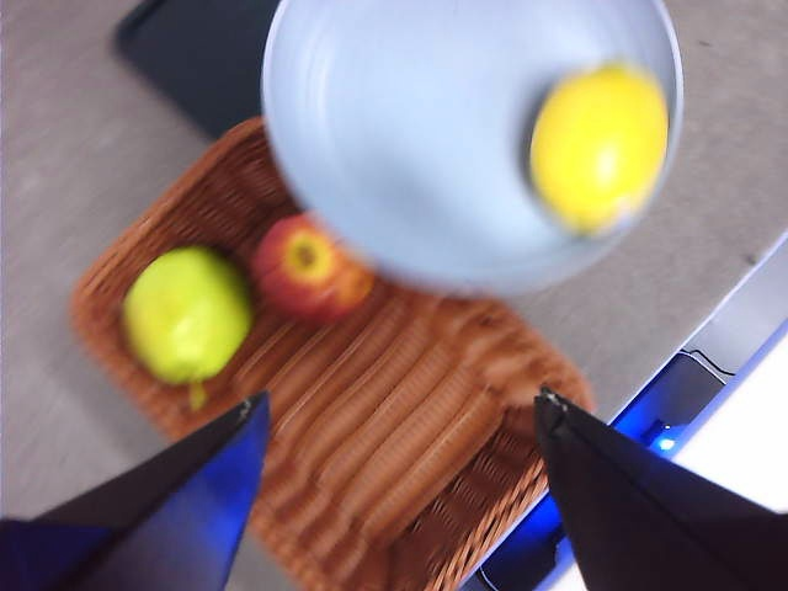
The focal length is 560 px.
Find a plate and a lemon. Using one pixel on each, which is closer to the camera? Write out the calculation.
Plate: pixel (408, 134), depth ≈ 27.8 cm
Lemon: pixel (600, 144), depth ≈ 24.5 cm
Depths: 24.5 < 27.8
Closer: lemon
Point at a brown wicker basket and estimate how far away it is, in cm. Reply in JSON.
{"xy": [408, 443], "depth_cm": 37.4}
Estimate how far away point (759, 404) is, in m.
0.363
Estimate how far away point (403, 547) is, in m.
0.357
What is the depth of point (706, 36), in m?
0.413
